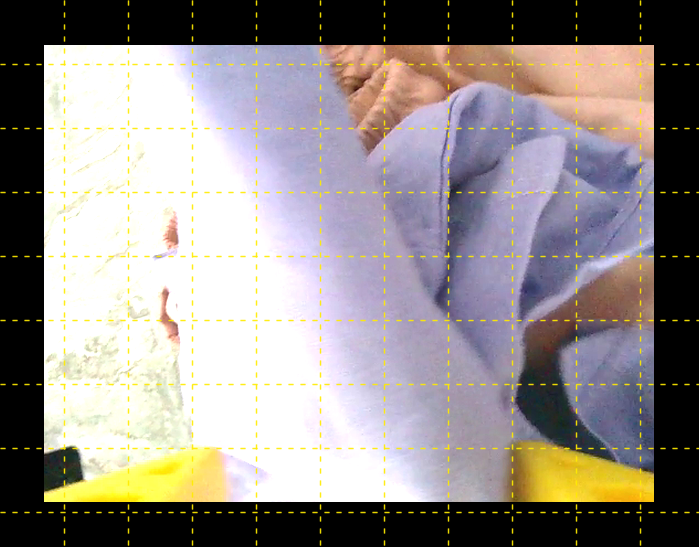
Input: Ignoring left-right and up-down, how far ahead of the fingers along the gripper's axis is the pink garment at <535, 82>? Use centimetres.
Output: 9.2 centimeters
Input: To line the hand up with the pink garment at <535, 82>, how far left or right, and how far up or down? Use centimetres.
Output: 5.8 centimeters right and 7.7 centimeters up
